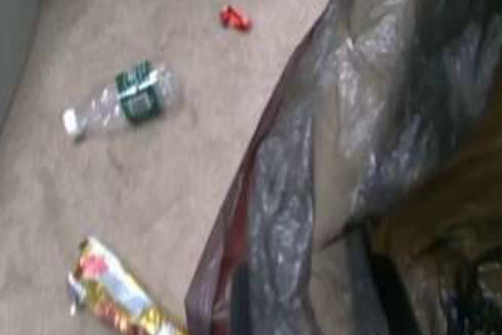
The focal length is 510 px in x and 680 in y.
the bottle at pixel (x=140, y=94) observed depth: 826mm
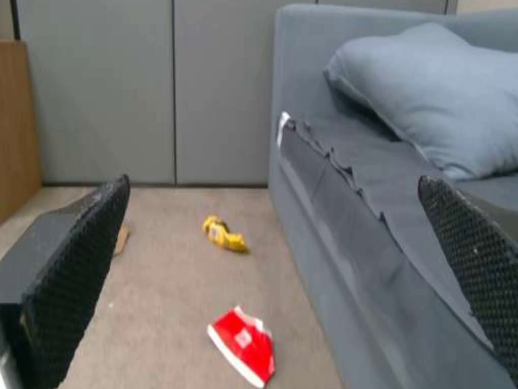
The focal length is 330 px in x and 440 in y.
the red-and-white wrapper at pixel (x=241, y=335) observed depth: 740mm
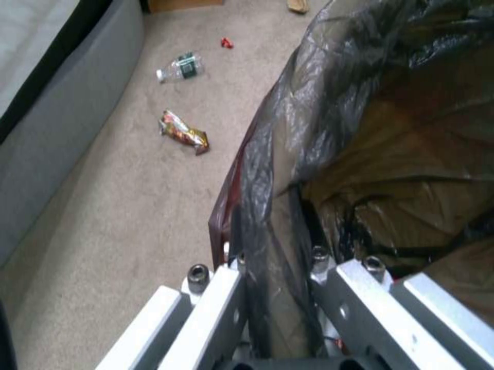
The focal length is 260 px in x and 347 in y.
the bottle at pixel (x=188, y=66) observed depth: 1045mm
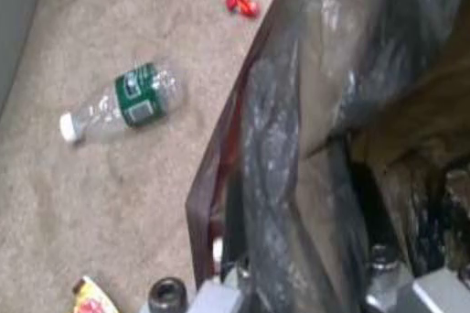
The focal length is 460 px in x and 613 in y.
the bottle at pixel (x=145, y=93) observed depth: 680mm
